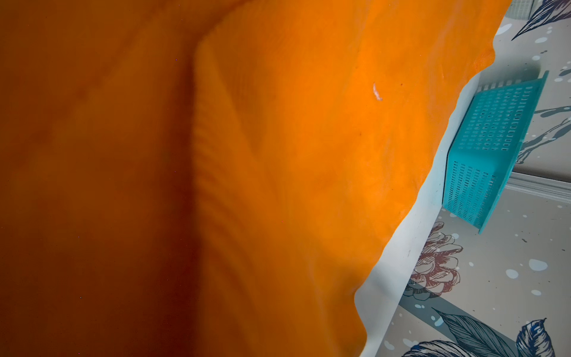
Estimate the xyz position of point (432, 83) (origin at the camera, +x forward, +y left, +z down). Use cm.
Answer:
(22.1, -16.6, -9.4)

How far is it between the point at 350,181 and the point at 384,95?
0.222 feet

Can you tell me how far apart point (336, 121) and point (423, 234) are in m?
0.60

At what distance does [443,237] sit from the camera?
66.6cm

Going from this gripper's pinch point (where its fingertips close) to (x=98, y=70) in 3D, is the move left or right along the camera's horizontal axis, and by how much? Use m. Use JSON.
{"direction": "left", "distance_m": 0.046}

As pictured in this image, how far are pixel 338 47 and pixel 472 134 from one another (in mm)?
530

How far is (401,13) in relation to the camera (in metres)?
0.14

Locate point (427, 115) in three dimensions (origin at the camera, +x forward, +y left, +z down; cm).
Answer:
(24.1, -17.6, -6.7)

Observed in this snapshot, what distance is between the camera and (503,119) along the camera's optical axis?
1.374 ft

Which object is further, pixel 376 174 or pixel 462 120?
pixel 462 120

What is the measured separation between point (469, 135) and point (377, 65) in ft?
1.56

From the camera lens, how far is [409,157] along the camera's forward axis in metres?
0.24

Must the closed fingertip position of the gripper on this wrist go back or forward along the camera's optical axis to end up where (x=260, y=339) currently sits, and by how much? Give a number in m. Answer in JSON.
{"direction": "back", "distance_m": 0.019}

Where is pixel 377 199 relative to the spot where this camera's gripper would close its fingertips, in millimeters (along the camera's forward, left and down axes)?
(103, -94, -28)

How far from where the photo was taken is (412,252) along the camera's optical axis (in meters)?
0.51

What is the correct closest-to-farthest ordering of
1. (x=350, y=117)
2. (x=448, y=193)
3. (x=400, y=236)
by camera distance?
1. (x=350, y=117)
2. (x=400, y=236)
3. (x=448, y=193)

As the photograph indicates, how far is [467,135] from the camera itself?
17.72 inches

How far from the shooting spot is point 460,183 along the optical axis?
497mm

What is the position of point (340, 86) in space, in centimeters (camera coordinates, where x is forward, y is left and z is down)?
(10.9, -3.2, -4.5)

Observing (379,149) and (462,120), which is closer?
(379,149)

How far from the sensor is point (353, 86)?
0.12 m

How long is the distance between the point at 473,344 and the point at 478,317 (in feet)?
0.21

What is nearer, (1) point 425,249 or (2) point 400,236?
(2) point 400,236

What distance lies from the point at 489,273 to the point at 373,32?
2.577ft

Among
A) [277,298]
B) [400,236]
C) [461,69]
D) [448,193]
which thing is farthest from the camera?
[448,193]

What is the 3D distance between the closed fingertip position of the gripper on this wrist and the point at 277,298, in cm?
1.3

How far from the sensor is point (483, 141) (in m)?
0.42
